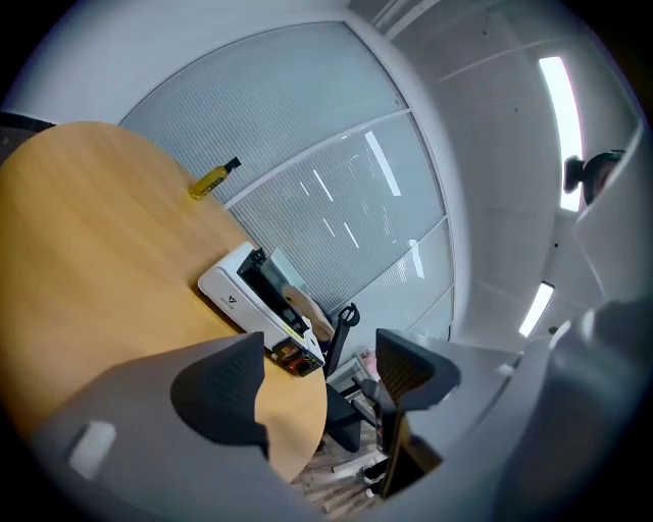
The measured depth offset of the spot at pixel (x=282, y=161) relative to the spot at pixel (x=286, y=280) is 500 mm.
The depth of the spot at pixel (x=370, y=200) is 1062 mm.
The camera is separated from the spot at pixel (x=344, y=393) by 1158 mm.
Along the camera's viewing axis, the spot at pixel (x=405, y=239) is 1261 mm out.
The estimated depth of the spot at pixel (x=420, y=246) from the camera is 1353 mm.
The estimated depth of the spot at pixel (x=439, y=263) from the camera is 1552 mm.
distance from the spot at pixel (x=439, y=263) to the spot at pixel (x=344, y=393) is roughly 1698 mm
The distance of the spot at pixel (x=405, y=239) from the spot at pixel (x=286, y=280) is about 1262 mm.
